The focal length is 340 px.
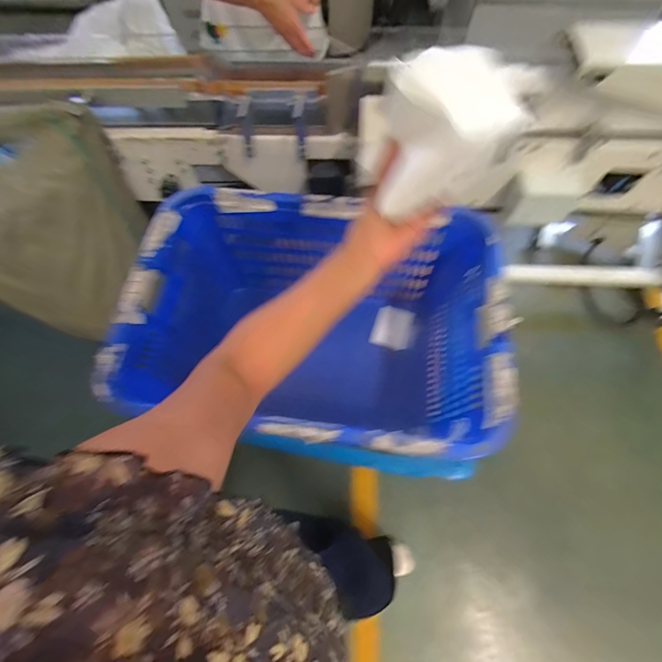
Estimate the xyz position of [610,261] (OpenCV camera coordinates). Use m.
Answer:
(1.358, -0.337, 1.644)

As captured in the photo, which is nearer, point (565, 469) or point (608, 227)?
point (565, 469)

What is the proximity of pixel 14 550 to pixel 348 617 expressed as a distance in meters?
0.731

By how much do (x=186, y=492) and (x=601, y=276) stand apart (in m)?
1.912

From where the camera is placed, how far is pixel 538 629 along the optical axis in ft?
3.728

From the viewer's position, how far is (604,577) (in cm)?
115.2

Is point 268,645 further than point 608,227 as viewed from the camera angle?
No

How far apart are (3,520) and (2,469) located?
30mm

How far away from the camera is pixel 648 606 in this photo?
114.1 cm

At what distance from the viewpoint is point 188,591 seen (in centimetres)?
17.0

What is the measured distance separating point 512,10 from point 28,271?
7.488 feet

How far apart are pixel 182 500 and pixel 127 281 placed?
1.885ft

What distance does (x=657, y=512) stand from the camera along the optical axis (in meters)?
1.239

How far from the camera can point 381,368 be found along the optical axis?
99.0 cm

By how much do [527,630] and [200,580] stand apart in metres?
1.497

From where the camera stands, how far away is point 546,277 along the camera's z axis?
167.5 centimetres

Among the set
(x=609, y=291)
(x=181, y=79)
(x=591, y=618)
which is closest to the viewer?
(x=181, y=79)

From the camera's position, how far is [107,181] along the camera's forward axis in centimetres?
97.3

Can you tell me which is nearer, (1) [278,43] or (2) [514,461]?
(1) [278,43]

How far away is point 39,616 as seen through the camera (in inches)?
4.74

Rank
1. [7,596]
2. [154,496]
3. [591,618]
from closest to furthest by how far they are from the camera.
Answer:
1. [7,596]
2. [154,496]
3. [591,618]

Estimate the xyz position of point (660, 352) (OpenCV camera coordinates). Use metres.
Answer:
(1.480, 0.097, 1.518)

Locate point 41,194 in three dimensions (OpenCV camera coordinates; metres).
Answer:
(-0.750, -0.355, 0.877)
